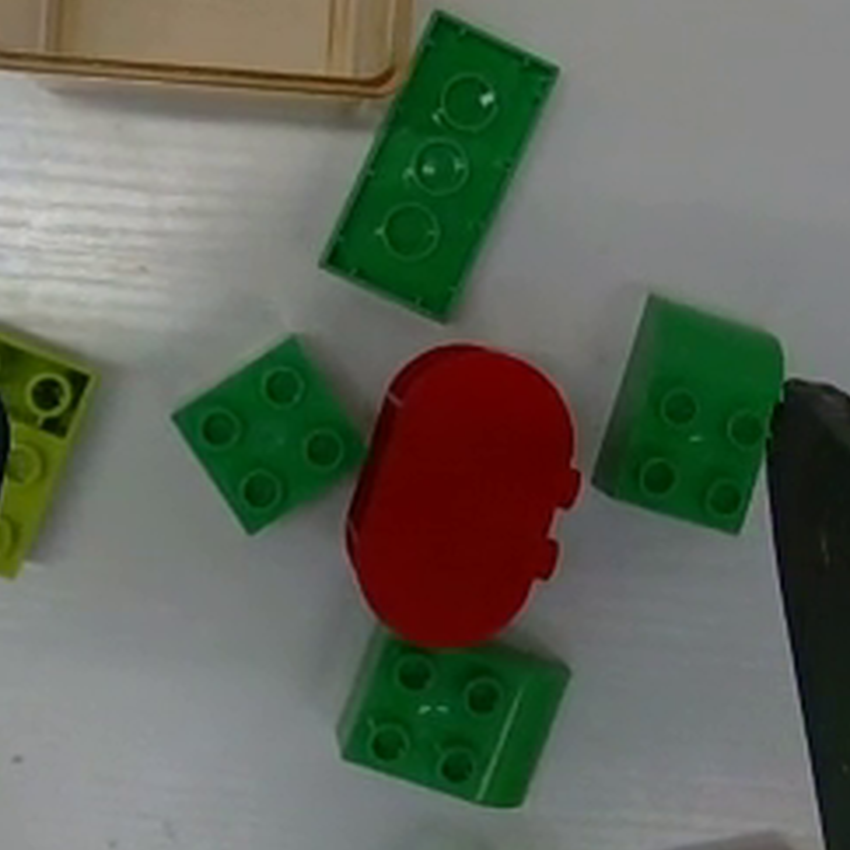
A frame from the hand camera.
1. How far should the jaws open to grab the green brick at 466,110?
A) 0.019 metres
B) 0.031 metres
B
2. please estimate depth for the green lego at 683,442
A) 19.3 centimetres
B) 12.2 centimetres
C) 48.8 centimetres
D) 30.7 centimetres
D
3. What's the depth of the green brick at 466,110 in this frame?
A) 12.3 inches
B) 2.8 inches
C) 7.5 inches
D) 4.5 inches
A
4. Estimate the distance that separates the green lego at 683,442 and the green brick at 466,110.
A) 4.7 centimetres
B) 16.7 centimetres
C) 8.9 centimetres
C
